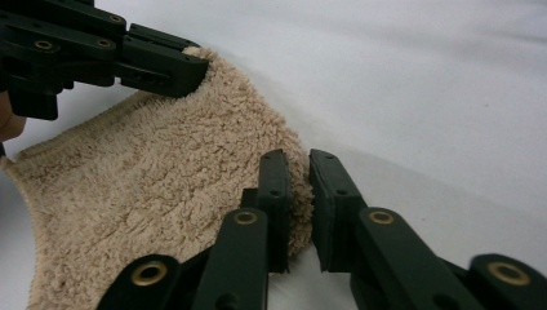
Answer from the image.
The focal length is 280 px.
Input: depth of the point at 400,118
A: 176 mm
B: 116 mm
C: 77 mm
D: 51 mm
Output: B
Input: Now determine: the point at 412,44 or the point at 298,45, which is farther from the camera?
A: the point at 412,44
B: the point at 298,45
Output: B
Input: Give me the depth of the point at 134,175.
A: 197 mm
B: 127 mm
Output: B
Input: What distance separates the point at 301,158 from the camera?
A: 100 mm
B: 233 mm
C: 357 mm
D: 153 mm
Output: A
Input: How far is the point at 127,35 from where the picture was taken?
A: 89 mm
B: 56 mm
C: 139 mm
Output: C
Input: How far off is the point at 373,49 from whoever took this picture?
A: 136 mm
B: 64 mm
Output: A
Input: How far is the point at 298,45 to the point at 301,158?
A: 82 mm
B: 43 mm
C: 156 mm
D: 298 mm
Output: A
